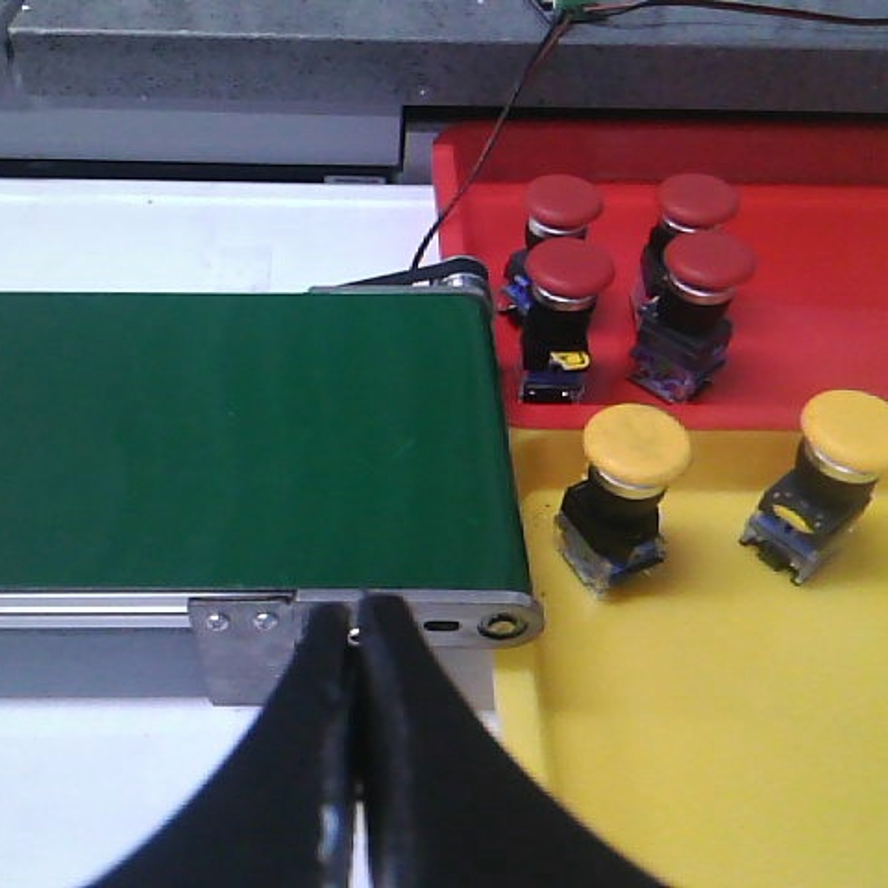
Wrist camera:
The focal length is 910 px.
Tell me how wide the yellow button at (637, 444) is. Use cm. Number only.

3.6

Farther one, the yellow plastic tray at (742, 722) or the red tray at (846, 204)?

red tray

